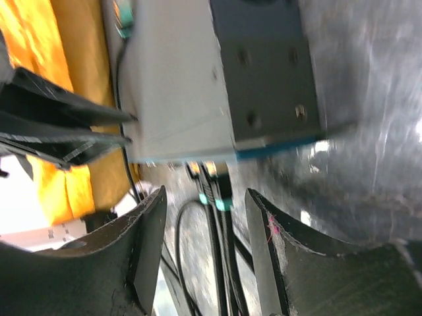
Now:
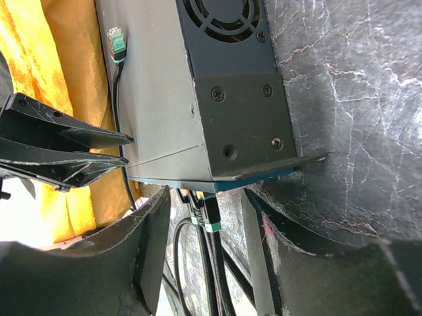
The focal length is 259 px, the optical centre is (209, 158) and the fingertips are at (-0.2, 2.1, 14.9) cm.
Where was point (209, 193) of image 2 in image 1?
[224, 166]
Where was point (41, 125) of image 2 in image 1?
[42, 101]
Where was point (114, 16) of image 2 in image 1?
out of view
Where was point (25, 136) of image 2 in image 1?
[25, 112]
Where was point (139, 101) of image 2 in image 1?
[146, 75]
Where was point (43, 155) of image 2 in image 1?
[45, 131]
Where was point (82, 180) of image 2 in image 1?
[83, 158]
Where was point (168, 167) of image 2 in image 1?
[179, 142]
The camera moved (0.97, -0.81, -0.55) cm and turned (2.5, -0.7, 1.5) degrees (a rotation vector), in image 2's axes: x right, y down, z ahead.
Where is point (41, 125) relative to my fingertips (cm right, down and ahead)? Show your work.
In image 1: (42, 101)
Lens distortion: small
Without the rotation = (42, 101) rotated by (-2.5, 0.7, -1.5) degrees = (47, 117)
Parallax in y = 117 - 125 = -8 px, too small to triangulate
Estimated depth: about 27.7 cm
Right of the camera: about -18.2 cm
Down from the camera: about -3.6 cm
Offset = (right, down, depth) - fingertips = (-18.2, -3.6, 27.7) - (-0.2, 2.1, 14.9) = (-18.0, -5.7, 12.8) cm
Would the fingertips close on that exact spot? no
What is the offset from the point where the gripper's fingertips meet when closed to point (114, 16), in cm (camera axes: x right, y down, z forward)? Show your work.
In image 1: out of view, so can't triangulate
Estimated depth: about 26.1 cm
Right of the camera: about -9.8 cm
Down from the camera: about -14.5 cm
Offset = (right, down, depth) - fingertips = (-9.8, -14.5, 26.1) - (-0.2, 2.1, 14.9) = (-9.6, -16.6, 11.2) cm
Would the fingertips close on that exact spot? no
